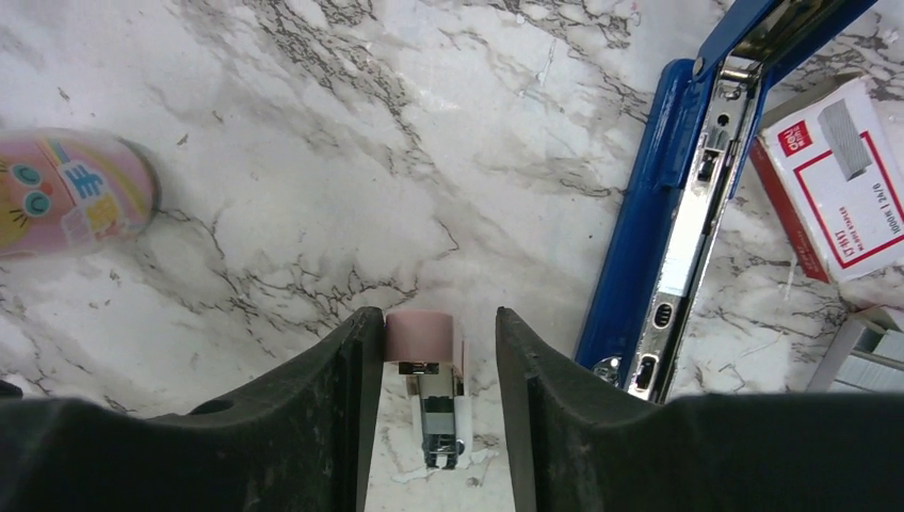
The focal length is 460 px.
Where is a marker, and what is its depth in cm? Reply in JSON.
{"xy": [64, 192], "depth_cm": 15.7}
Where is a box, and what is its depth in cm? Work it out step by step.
Position in the image: (842, 192)
Edge pixels: (798, 96), (870, 271)
Size in the image = sqrt((870 - 798)**2 + (271 - 96)**2) = 189 px
Real size ~ 7.0 cm
Depth = focal length * real size / size in the image = 460 * 7.0 / 189 = 17.0 cm
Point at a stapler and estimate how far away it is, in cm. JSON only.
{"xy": [672, 224], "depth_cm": 16.4}
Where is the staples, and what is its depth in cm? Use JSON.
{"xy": [861, 357], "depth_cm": 18.3}
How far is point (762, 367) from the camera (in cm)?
20.0
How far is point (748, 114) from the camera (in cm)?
15.2
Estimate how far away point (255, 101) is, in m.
0.193
